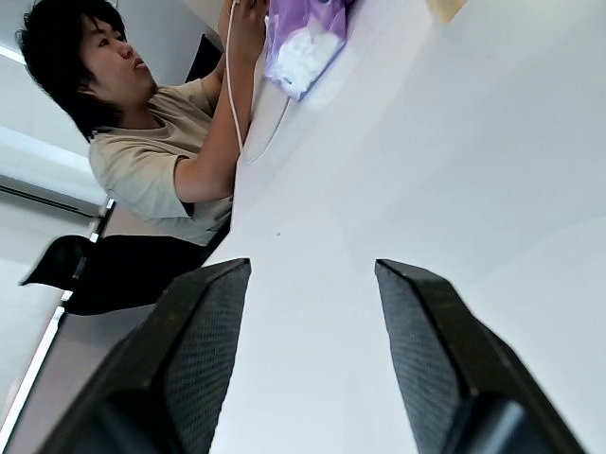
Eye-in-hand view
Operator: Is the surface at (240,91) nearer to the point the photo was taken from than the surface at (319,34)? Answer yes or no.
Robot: no
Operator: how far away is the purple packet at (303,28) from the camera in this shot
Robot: 32.4 cm
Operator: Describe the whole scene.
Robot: The two dark jaws of an open, empty gripper point over a broad white tabletop. At the upper left, a person with dark hair and a light-coloured T-shirt is at the table's edge, near a purple packet and a white cable. The view is tilted, and a black chair is visible behind the person.
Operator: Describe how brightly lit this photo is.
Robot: Brightly lit
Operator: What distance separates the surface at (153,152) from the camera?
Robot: 68.2 cm
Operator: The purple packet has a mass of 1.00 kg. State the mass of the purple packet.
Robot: The purple packet has a mass of 1.00 kg.
